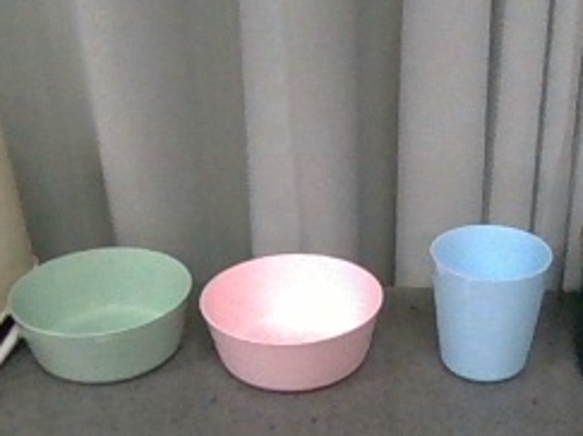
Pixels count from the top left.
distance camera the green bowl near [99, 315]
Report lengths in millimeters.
about 663 millimeters
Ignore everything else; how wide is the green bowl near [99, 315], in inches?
about 4.3 inches
